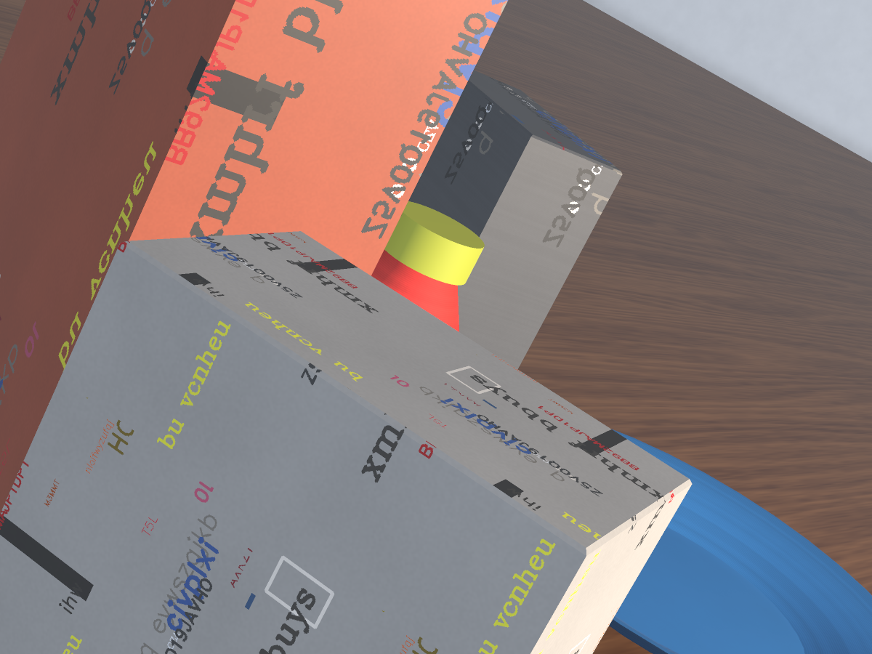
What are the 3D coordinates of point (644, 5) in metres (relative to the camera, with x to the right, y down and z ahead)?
(0.587, -0.907, 4.396)

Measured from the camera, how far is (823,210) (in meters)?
2.414

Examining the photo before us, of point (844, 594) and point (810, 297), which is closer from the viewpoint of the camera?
point (844, 594)

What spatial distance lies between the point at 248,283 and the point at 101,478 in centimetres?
4.3

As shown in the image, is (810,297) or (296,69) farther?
(810,297)

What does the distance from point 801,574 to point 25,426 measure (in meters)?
0.474

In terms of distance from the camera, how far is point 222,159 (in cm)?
35.0

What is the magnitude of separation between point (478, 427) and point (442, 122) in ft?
0.399

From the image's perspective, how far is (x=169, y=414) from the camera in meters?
0.268

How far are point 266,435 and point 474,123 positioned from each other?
321mm

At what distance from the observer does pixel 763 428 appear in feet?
3.371

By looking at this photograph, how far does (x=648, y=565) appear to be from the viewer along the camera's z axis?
69.5 cm

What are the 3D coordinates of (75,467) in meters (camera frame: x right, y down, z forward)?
(-0.064, 0.025, 0.277)

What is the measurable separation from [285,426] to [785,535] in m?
0.558

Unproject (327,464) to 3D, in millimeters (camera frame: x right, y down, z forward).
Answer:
(-18, 23, 256)

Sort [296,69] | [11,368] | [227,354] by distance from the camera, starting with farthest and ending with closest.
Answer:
[11,368], [296,69], [227,354]

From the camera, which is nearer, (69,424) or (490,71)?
(69,424)

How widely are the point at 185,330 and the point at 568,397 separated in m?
0.632

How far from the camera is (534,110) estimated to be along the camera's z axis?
0.586 metres

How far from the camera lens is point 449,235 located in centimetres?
47.2

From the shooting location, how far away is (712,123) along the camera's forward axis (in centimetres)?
286.7

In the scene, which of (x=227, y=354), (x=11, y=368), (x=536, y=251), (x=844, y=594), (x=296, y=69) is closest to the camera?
(x=227, y=354)

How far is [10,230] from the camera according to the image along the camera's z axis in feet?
1.388
